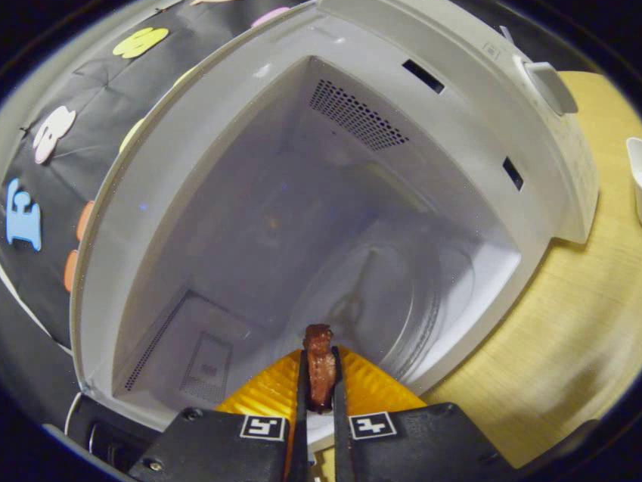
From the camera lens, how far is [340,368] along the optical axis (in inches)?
4.17

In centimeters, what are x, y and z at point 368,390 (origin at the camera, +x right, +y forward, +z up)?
(2.2, 8.5, -7.3)

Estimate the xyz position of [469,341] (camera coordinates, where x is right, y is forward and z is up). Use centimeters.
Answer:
(10.7, 13.3, -7.9)

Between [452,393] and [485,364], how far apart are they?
0.123ft

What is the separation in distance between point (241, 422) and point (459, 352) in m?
0.152

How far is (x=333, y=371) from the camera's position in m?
0.101

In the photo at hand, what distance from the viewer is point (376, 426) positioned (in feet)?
0.174

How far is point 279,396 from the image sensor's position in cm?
7.9

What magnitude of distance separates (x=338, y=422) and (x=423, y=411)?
31mm

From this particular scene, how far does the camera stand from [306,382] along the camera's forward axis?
0.308 feet

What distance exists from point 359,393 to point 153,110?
0.150 metres

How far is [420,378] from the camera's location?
13.4 cm

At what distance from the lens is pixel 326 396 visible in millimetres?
86

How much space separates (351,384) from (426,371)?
0.257ft

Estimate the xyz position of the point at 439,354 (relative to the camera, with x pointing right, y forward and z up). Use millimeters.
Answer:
(84, 135, -88)

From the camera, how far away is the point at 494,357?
12.5 cm

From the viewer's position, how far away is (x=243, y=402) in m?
0.070
